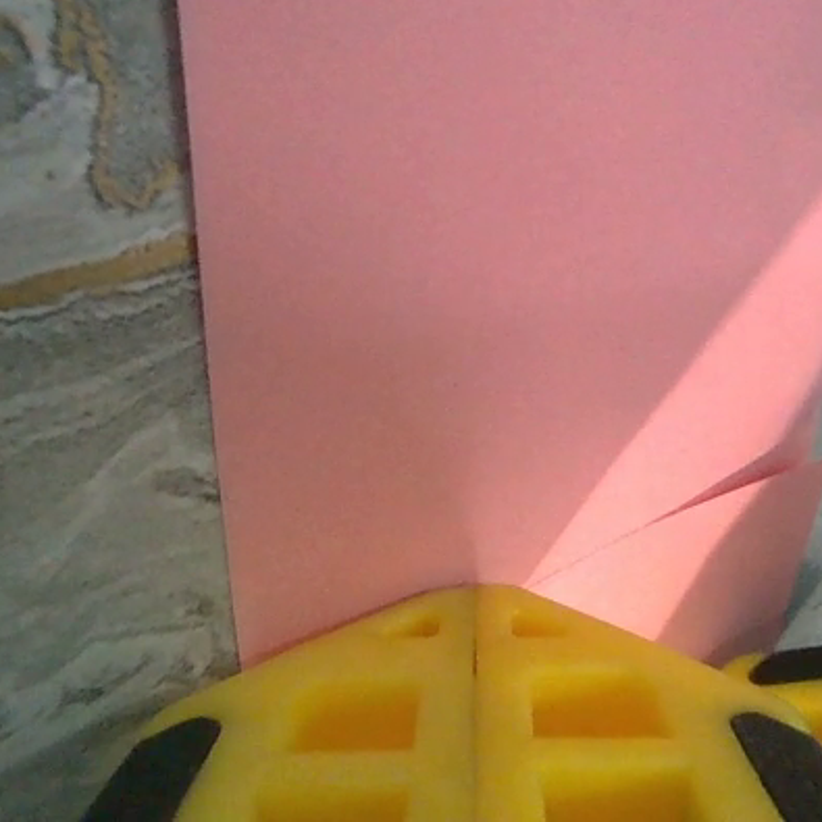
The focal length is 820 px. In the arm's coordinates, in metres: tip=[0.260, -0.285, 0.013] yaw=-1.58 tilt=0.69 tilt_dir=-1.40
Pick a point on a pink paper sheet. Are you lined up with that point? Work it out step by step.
Pink paper sheet: at (540, 88)
Where the gripper would land if lowered straight down: (462, 627)
Gap right in the image ~ 0.008 m
Gap up in the image ~ 0.059 m
Image right, in the arm's axes = (cos(yaw), sin(yaw)) = (cos(-1.58), sin(-1.58)) = (-0.009, -1.000)
Image up, in the arm's axes = (-sin(yaw), cos(yaw)) = (1.000, -0.009)
Move = gap right * image right + gap up * image up = 0.008 * (-0.009, -1.000) + 0.059 * (1.000, -0.009) = (0.059, -0.009) m
Goal = tip + move = (0.260, -0.285) + (0.059, -0.009) = (0.319, -0.294) m
Length of the move = sqrt(0.059**2 + (-0.009)**2) = 0.060 m
Lined up (within 0.02 m)? 0.060 >= 0.02, so no
